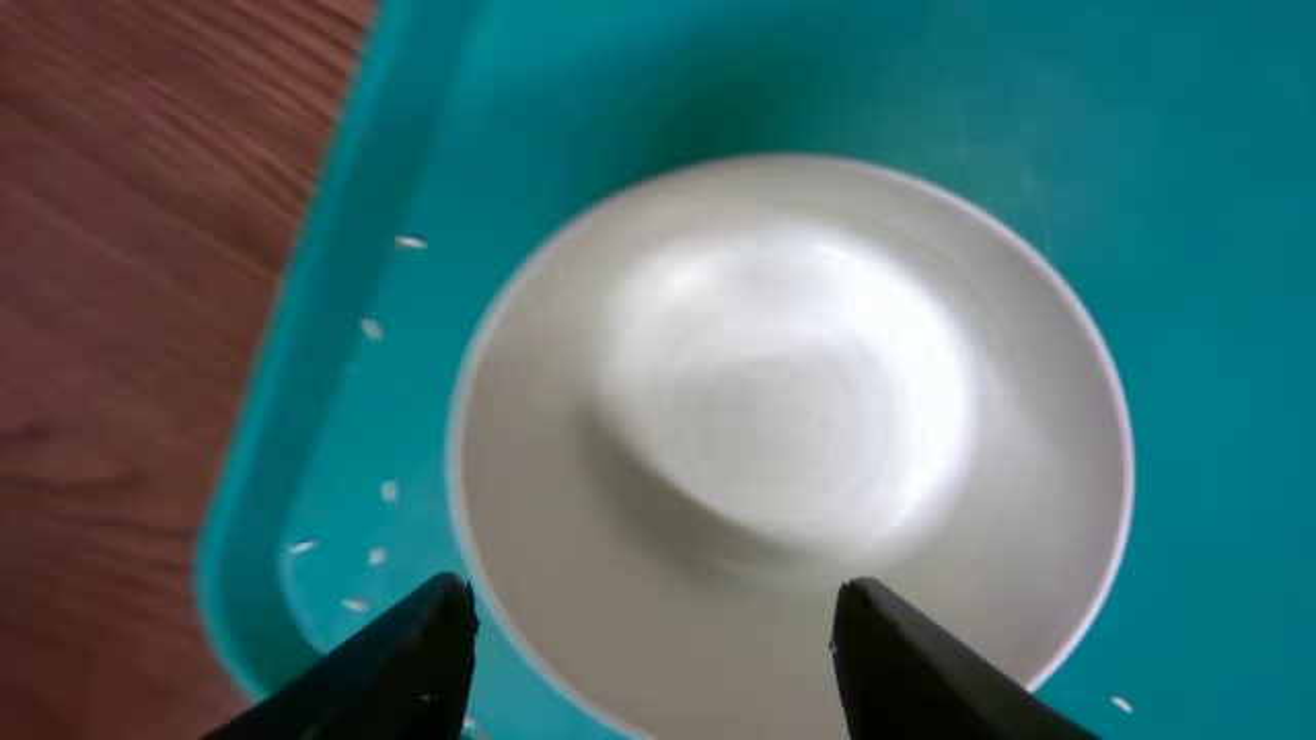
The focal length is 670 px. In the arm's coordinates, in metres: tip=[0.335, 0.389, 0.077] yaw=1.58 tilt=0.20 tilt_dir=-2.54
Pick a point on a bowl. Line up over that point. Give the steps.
Bowl: pixel (788, 403)
Spot straight below the gripper: (686, 431)
Offset right in the image ≈ 0.024 m
Offset up in the image ≈ 0.007 m
Image right, in the arm's axes = (cos(yaw), sin(yaw)) = (cos(1.58), sin(1.58)) = (-0.009, 1.000)
Image up, in the arm's axes = (-sin(yaw), cos(yaw)) = (-1.000, -0.009)
Move = offset right * image right + offset up * image up = 0.024 * (-0.009, 1.000) + 0.007 * (-1.000, -0.009) = (-0.007, 0.024) m
New position = tip + move = (0.335, 0.389) + (-0.007, 0.024) = (0.328, 0.413) m
Distance to move = sqrt((-0.007)^2 + 0.024^2) = 0.025 m
Lined up already (within 0.02 m)? 0.025 >= 0.02, so no
